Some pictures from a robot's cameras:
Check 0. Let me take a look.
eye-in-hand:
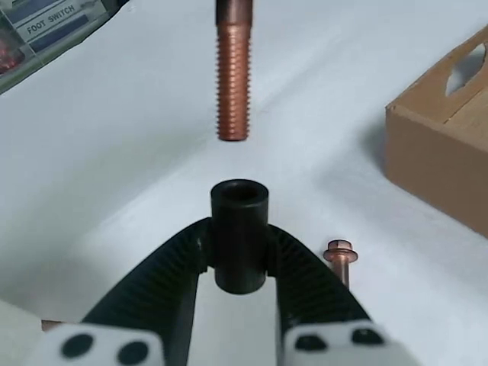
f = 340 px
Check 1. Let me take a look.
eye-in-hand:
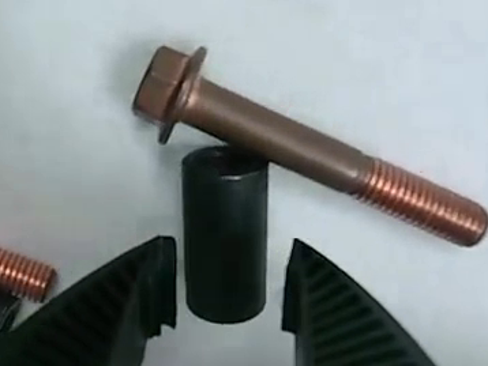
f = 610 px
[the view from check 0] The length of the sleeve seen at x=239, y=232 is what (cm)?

About 4.4 centimeters

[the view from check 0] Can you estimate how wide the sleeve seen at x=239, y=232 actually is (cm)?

About 2.4 centimeters

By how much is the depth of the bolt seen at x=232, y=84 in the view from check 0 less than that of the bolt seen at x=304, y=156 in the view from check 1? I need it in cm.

2.9 centimeters

